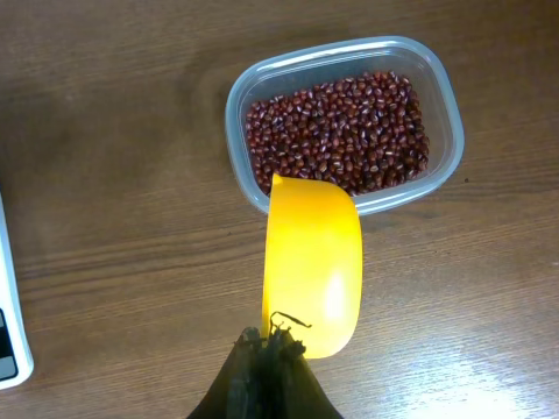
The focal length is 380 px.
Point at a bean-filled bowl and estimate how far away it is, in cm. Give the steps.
Location: (341, 115)
Edges: (229, 155), (456, 105)
Span in the image = sqrt((456 - 229)^2 + (155 - 105)^2) = 232 px
Real span ≈ 16.3 cm
Distance from the camera = focal length * real span / span in the image = 380 * 16.3 / 232 = 26.7 cm
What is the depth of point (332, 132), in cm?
29.2
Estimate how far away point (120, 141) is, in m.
0.330
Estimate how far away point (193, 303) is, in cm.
31.4
